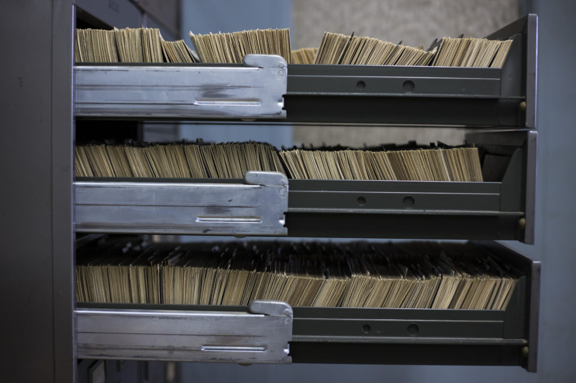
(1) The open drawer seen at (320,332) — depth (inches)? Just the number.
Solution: 35.3
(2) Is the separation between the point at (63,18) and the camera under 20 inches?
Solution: no
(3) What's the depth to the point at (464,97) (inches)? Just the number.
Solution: 34.4
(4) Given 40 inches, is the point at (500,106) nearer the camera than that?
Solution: yes
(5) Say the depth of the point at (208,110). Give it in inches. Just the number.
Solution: 34.4
